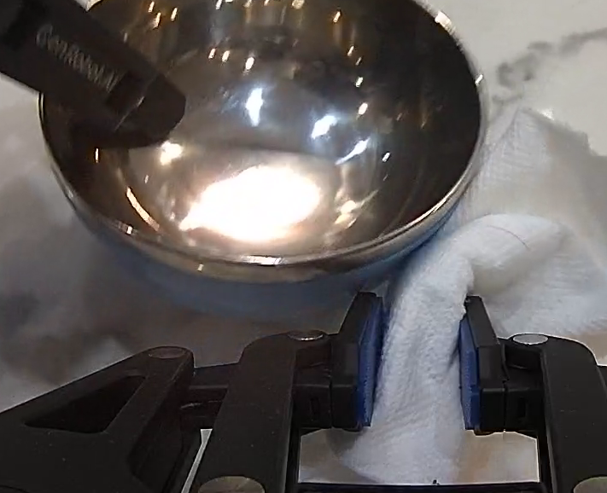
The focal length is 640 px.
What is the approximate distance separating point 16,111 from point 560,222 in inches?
8.88

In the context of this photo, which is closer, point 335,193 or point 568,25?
point 335,193

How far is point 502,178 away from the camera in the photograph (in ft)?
0.474

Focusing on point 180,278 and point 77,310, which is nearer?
point 180,278

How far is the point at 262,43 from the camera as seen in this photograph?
0.197 metres

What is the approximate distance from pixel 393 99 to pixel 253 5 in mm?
57

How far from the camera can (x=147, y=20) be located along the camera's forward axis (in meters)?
0.202

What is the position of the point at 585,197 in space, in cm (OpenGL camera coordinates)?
(6.5, 1.1, -13.9)

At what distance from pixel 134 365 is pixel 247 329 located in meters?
0.119

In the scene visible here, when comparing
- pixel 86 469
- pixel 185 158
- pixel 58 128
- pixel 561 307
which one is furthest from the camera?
pixel 185 158

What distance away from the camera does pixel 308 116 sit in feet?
0.639

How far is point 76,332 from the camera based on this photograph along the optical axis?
0.675 feet

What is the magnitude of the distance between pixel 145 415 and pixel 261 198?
0.125 meters

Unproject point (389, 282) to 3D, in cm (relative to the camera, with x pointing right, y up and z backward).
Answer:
(1.9, -0.8, -14.4)

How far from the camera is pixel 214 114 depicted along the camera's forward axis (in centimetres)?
20.2

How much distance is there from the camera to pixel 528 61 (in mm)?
304

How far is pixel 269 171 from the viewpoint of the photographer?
195 mm
